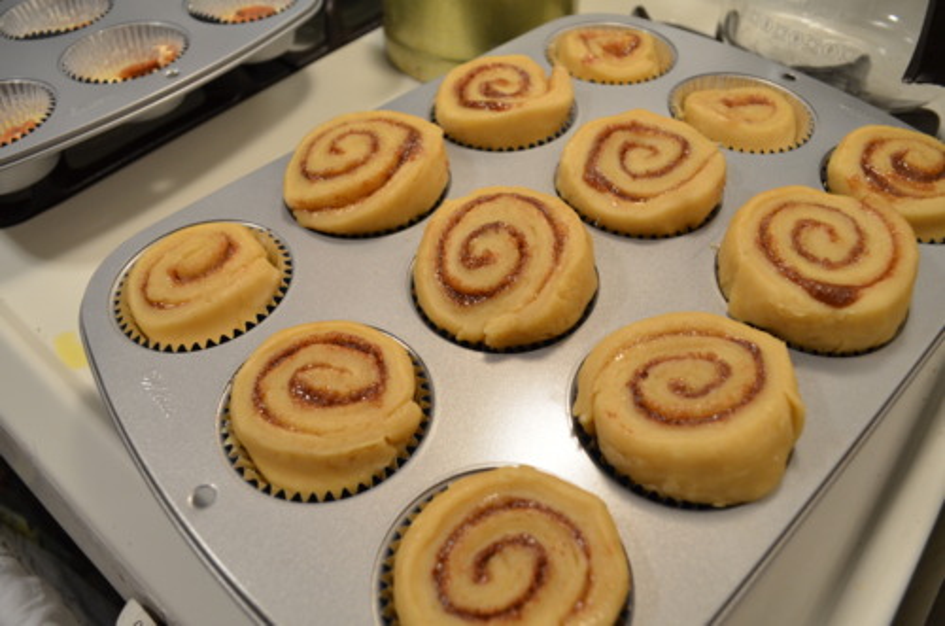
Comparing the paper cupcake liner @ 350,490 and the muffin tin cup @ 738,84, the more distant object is the muffin tin cup.
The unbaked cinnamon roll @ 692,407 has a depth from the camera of 16.6 inches.
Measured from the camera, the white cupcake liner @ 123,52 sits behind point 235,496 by 7.6 inches.
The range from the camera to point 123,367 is 17.6 inches.
